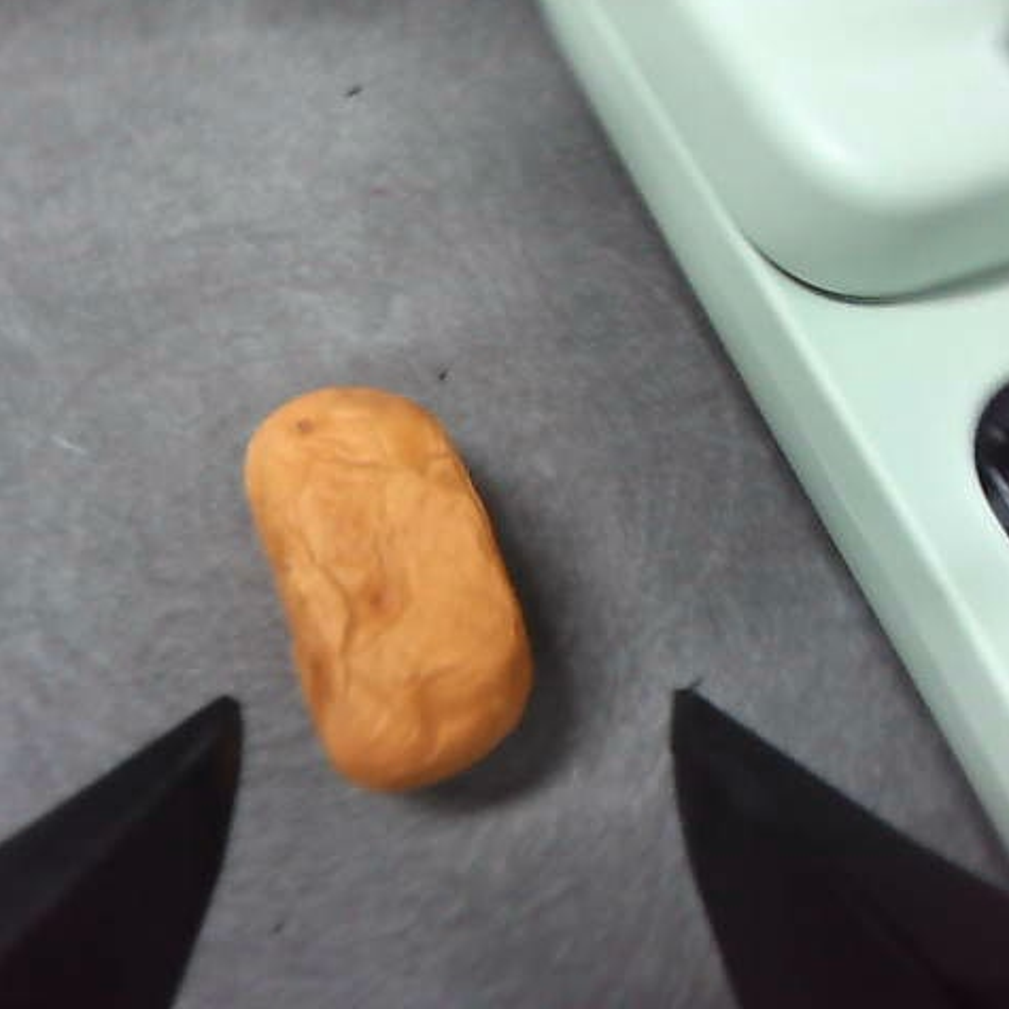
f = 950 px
Please, the length of the potato? Answer in inches. Reply in plain English. -> It comes to about 3.4 in.
Could you tell me the width of the potato? Answer in inches. Reply in plain English. -> I'd put it at 1.8 in.
